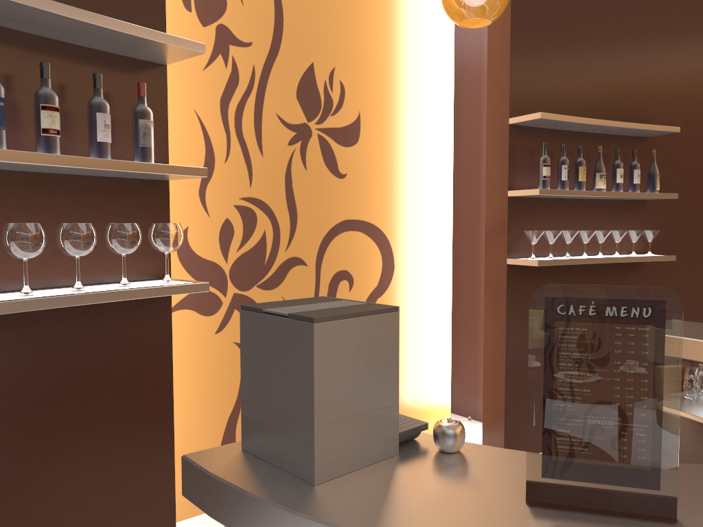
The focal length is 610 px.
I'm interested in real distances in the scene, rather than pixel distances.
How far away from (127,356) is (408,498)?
1.48m

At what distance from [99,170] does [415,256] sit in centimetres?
274

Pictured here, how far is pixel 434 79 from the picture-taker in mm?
4405

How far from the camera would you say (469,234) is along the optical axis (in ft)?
16.4

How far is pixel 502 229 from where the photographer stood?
384cm

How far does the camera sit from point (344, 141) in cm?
392

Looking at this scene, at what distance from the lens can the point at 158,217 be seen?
2365mm

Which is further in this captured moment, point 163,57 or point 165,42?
point 163,57

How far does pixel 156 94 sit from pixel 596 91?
9.93 feet

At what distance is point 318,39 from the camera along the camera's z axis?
148 inches

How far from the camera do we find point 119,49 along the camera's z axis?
2.16 metres

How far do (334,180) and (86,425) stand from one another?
220 centimetres

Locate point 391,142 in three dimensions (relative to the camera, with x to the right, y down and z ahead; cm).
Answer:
(28, -83, 418)

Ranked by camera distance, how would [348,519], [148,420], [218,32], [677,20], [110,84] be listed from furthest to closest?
[677,20]
[218,32]
[148,420]
[110,84]
[348,519]

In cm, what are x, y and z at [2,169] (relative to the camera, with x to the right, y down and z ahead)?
(-110, -29, 191)

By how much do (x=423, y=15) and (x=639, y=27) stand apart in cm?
150

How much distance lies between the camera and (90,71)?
214cm

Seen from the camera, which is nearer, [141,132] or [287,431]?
[287,431]

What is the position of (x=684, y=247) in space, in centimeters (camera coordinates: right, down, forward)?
(246, -12, 450)

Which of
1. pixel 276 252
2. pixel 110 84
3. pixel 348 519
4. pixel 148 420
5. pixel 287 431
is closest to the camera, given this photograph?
pixel 348 519

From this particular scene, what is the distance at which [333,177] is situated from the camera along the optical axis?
388 centimetres

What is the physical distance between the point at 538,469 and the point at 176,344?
8.16ft
